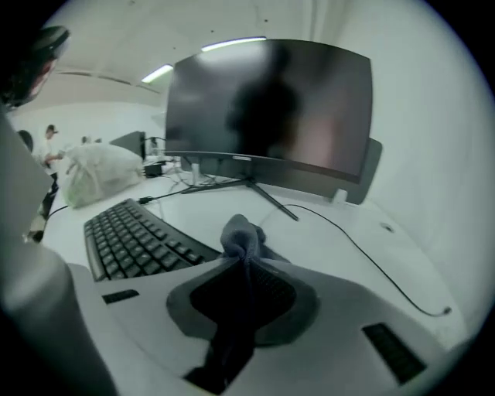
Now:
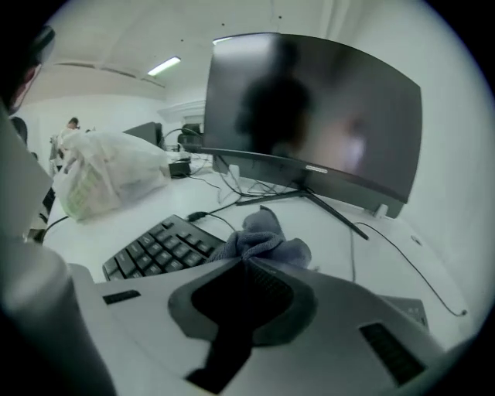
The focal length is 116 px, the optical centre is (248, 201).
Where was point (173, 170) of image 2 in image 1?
[147, 171]
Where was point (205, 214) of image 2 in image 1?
[152, 199]
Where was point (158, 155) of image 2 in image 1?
[134, 160]
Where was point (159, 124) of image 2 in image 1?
[143, 133]
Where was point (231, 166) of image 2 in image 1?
[193, 165]
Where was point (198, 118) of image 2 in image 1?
hidden
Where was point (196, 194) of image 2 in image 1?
[157, 187]
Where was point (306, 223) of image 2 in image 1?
[230, 205]
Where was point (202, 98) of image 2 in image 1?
hidden
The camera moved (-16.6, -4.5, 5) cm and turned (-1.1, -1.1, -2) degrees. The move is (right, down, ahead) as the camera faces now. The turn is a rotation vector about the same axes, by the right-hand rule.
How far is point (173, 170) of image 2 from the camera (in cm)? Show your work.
Same point in image 1: (147, 171)
Lens distortion: too large to triangulate
Depth ≈ 39.0 cm
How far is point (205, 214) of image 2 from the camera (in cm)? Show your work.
Same point in image 1: (152, 199)
Lens distortion: too large to triangulate
Depth ≈ 21.7 cm
